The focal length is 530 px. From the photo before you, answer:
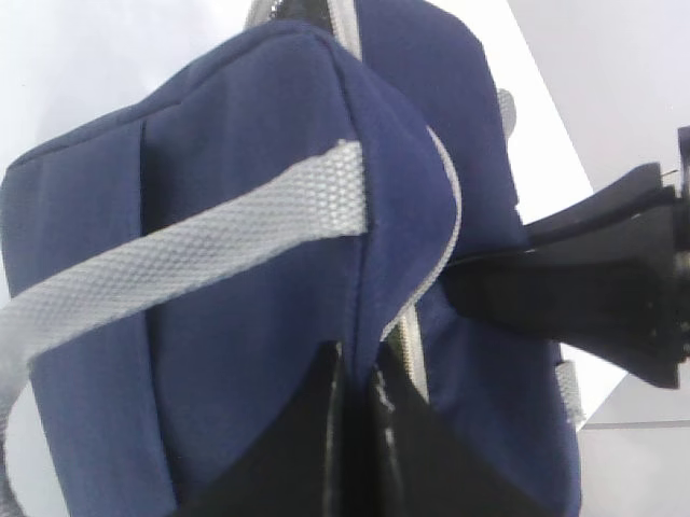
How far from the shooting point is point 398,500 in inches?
2.50

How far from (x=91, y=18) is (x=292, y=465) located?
37.2cm

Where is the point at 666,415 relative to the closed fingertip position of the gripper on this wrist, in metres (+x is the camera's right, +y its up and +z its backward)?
(0.522, -0.249, -0.753)

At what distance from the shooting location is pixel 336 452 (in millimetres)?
77

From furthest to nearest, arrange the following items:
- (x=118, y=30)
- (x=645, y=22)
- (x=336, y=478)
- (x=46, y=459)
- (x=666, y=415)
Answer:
(x=666, y=415), (x=645, y=22), (x=118, y=30), (x=46, y=459), (x=336, y=478)

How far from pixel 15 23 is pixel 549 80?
672 millimetres

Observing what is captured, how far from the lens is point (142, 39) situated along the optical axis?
14.74 inches

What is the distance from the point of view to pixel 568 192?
2.225ft

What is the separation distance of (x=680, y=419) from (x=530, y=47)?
63.3 centimetres

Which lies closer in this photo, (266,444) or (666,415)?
(266,444)

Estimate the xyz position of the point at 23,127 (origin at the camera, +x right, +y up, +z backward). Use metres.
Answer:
(-0.187, 0.066, -0.310)

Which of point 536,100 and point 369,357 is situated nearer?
point 369,357

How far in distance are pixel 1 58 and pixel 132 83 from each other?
0.243 feet

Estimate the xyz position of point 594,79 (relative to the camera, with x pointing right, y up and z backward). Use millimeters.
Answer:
(341, 222, -732)

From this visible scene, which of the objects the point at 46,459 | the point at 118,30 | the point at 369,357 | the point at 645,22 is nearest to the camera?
the point at 369,357

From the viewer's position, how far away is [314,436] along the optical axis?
7.9cm

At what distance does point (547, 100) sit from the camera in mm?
717

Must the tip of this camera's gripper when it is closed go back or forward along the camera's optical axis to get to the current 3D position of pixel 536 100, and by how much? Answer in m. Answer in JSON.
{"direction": "forward", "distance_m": 0.579}

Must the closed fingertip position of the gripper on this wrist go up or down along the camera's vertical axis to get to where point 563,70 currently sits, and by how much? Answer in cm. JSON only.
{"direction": "up", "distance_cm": 27.6}

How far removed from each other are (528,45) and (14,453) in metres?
0.782

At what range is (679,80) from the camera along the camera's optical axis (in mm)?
656

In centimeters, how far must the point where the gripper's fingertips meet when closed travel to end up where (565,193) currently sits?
62.4

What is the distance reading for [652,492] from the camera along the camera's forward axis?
0.945 meters

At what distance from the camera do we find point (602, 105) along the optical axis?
28.95 inches

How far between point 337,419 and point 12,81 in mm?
325

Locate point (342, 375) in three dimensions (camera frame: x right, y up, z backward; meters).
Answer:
(-0.001, -0.025, -0.099)

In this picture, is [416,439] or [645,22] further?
[645,22]
